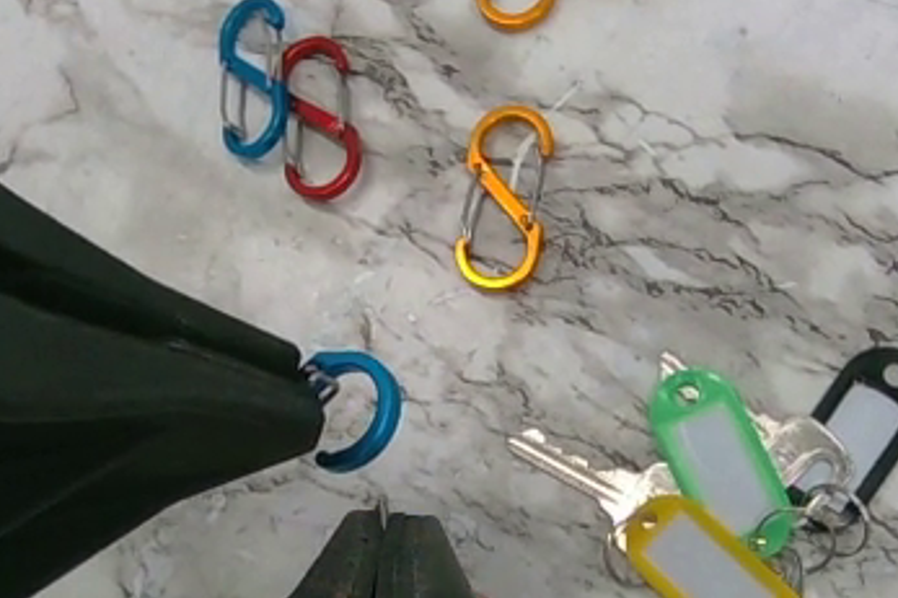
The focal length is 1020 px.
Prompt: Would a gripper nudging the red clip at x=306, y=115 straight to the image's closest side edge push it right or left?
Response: left

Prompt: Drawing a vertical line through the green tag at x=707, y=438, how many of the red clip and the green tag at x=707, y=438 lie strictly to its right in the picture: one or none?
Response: none

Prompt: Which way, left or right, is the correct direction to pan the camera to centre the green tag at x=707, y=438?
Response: right

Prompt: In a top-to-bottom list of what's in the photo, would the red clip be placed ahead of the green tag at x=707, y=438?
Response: yes

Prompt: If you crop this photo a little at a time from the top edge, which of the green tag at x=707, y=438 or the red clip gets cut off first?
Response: the red clip

